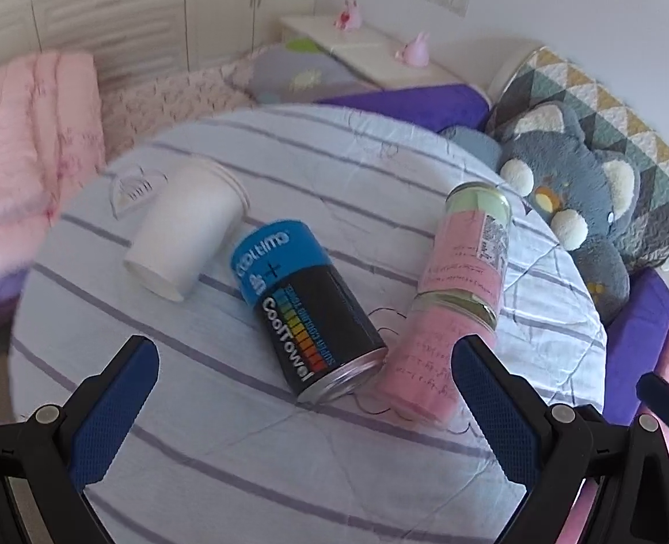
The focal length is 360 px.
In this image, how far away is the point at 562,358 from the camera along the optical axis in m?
0.271

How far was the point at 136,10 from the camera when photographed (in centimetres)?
116.4

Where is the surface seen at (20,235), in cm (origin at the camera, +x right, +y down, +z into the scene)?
(-62.7, -5.5, 50.3)

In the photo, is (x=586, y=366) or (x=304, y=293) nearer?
(x=304, y=293)

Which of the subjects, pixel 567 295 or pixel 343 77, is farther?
pixel 343 77

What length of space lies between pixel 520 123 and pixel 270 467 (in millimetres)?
921

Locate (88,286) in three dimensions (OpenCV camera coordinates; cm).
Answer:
(-19.3, 1.6, 23.2)

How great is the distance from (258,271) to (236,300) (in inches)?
2.03

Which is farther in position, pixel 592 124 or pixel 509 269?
pixel 592 124

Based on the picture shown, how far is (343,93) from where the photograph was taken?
3.305 feet

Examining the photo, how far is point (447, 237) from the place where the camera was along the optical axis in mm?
264

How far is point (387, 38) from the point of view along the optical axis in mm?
1349

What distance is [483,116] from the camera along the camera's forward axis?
34.79 inches

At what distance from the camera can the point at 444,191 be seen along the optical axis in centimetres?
37.1

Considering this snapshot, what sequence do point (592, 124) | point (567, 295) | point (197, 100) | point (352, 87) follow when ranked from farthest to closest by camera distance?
1. point (197, 100)
2. point (352, 87)
3. point (592, 124)
4. point (567, 295)

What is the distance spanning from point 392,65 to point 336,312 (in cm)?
125.7

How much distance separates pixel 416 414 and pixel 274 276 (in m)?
0.122

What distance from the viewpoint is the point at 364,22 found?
1.430 metres

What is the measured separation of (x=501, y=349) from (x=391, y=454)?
127mm

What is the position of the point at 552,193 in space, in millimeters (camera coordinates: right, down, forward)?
(513, -165, 698)

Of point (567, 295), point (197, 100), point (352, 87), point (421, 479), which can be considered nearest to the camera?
point (421, 479)

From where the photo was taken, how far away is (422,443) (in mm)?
217

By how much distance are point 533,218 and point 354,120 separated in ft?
0.842
